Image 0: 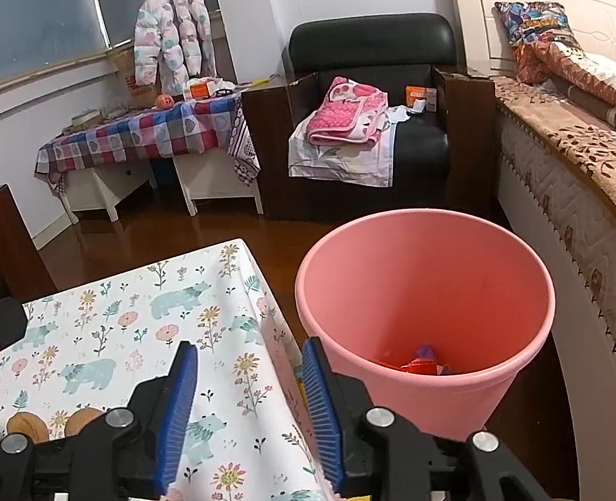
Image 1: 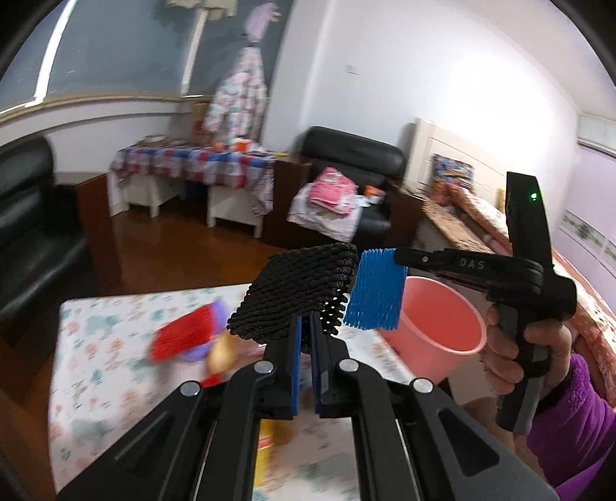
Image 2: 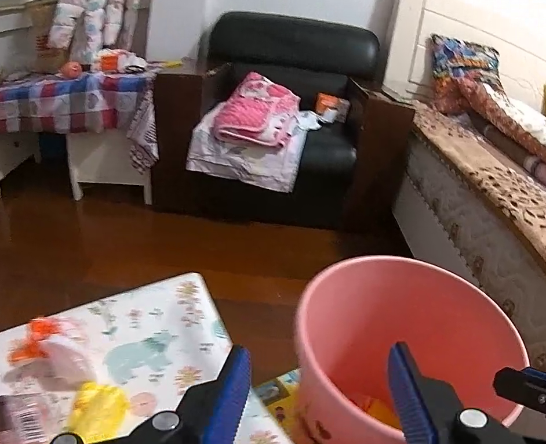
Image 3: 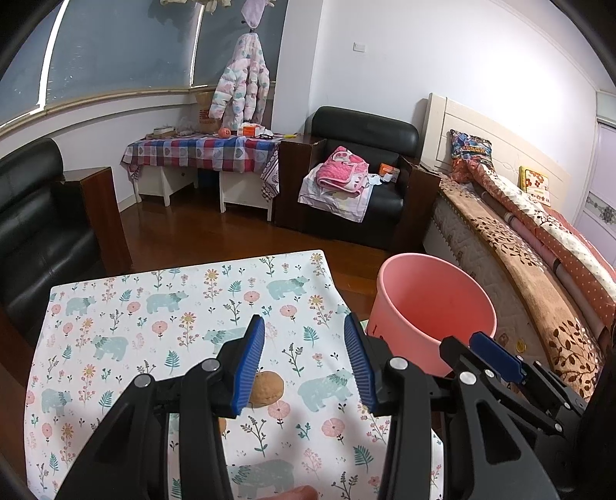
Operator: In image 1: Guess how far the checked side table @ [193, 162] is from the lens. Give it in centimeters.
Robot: Estimated at 130 cm.
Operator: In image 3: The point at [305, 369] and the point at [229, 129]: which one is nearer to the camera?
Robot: The point at [305, 369], it seems.
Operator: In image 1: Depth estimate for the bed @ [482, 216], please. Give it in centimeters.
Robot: Roughly 106 cm from the viewpoint.
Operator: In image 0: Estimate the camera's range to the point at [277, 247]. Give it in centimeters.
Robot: 136 cm.
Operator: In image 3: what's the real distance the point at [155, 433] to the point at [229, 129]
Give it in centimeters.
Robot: Somewhere around 163 cm.
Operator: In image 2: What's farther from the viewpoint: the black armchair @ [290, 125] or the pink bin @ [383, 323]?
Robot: The black armchair, it's more distant.
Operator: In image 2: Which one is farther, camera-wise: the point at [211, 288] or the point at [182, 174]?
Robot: The point at [182, 174], it's more distant.
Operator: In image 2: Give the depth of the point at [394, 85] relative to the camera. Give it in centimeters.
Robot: Around 163 cm.
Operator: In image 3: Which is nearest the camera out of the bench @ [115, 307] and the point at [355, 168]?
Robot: The bench @ [115, 307].
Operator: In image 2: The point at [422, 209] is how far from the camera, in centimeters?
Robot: 109 cm, roughly.
